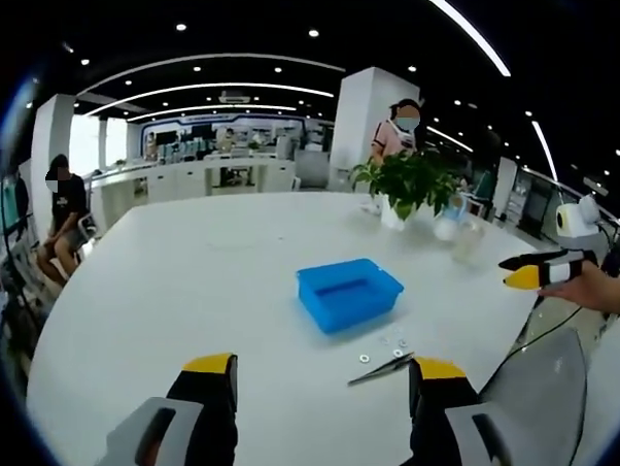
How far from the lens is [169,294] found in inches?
14.29

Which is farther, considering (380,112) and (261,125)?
(261,125)

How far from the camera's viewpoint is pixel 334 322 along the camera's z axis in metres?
0.309

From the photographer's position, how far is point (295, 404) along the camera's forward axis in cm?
20.6

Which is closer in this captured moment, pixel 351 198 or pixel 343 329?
pixel 343 329

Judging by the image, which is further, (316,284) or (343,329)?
(316,284)

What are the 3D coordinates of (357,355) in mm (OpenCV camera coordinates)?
(71, 184, 285)

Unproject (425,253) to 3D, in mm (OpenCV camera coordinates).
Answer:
(381, 61, 642)

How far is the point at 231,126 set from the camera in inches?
182.37

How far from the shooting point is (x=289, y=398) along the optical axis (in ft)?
0.702

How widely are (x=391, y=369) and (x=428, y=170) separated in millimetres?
648

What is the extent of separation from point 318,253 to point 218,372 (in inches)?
19.95

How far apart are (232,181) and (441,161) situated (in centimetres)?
444.6

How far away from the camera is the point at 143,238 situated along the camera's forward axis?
564 millimetres

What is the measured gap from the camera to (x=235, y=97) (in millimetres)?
4265

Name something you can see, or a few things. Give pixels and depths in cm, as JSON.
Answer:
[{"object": "tweezers", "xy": [380, 369], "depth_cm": 25.8}, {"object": "washers", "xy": [397, 353], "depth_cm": 28.7}]

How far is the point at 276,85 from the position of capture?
12.418 ft

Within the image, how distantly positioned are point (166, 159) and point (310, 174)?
3.594 metres
